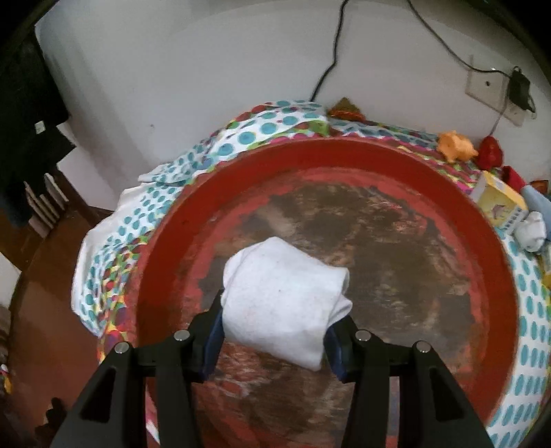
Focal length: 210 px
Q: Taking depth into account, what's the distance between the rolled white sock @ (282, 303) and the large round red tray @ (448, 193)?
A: 21.8 cm
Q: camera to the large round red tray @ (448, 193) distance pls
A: 16.6 cm
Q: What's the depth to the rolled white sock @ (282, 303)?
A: 8.4 cm
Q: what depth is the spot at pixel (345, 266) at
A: 16.5 cm
